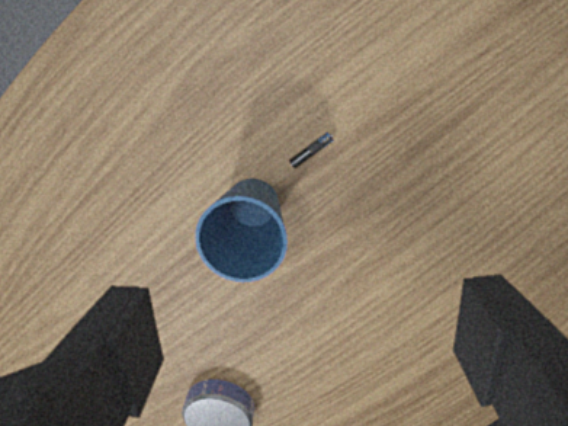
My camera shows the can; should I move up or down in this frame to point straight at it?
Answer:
down
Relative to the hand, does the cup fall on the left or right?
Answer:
left
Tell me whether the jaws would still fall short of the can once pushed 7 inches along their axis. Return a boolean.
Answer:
true
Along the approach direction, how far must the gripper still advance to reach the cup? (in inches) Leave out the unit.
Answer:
11.4
